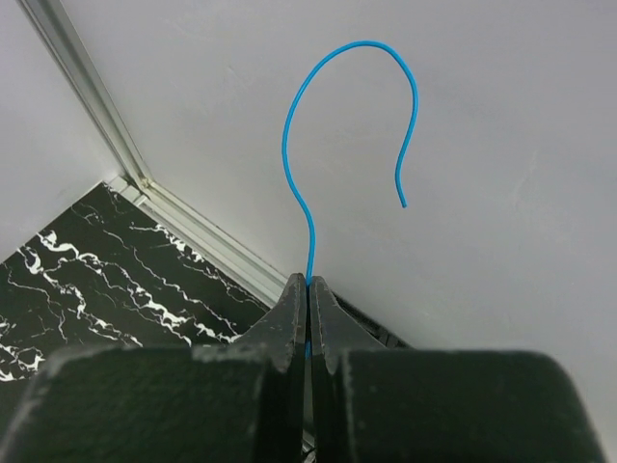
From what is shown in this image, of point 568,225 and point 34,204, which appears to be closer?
point 568,225

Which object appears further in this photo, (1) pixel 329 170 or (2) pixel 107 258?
(2) pixel 107 258

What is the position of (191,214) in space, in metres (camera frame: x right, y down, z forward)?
(-0.202, -0.035, 0.629)

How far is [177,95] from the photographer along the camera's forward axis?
382mm

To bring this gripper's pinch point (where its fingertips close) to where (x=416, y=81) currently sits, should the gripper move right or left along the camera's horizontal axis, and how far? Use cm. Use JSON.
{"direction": "right", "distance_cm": 5.9}

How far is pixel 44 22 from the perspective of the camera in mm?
398

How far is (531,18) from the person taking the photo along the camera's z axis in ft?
0.50

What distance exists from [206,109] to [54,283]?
0.38m

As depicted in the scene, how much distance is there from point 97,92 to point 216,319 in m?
0.34

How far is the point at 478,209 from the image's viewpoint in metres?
0.25

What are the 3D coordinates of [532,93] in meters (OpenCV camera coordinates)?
(0.103, -0.067, 0.175)

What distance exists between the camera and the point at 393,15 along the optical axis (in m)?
0.19

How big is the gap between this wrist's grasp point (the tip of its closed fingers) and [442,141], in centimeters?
13.5

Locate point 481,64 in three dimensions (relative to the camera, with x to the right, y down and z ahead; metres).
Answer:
(0.081, -0.082, 0.179)

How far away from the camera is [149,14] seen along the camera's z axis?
0.31m

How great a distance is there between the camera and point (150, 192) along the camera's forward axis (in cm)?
64.5

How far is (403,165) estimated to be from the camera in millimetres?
263

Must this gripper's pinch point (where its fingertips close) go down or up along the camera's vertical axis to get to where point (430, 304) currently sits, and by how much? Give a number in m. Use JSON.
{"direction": "down", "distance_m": 0.052}

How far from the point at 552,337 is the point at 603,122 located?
0.21 m

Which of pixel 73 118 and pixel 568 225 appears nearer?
pixel 568 225

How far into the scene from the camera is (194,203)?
0.62m

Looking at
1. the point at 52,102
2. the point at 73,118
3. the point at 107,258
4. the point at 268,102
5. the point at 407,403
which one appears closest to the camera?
the point at 407,403

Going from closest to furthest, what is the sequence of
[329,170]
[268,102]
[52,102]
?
[268,102]
[329,170]
[52,102]

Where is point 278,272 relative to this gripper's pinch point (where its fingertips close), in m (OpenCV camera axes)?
(-0.052, 0.039, 0.446)

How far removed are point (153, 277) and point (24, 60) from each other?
306 mm

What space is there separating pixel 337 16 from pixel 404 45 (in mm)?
42

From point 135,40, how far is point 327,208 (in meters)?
0.24
